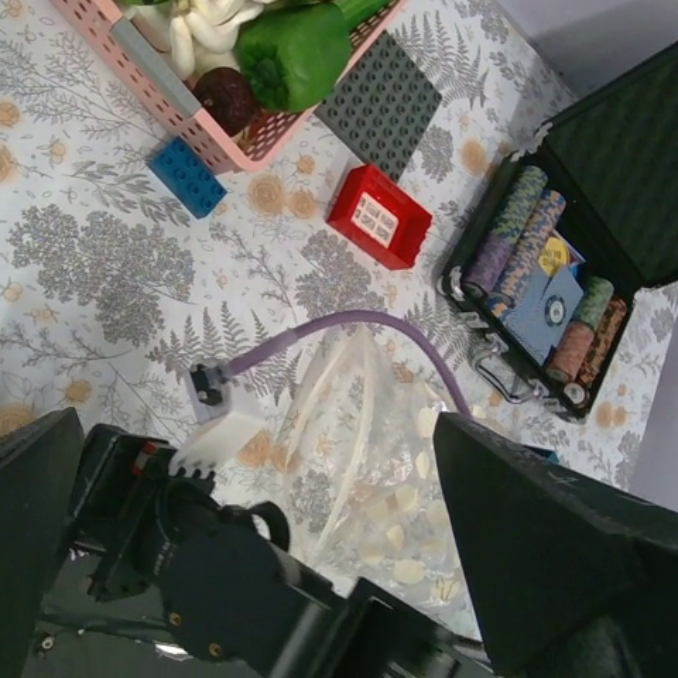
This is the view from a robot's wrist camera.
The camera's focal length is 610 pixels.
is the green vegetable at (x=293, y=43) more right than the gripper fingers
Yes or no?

Yes.

